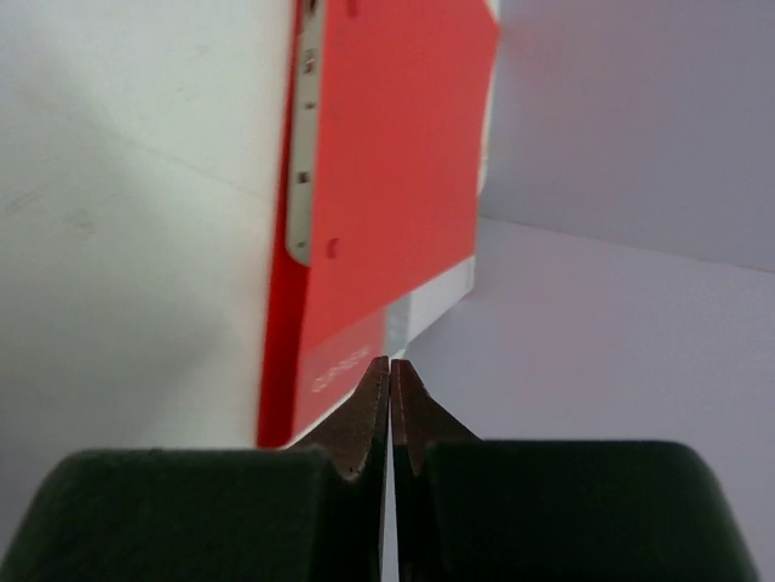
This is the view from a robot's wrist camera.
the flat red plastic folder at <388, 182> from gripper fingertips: 11.8cm
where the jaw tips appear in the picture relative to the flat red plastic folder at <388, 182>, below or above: below
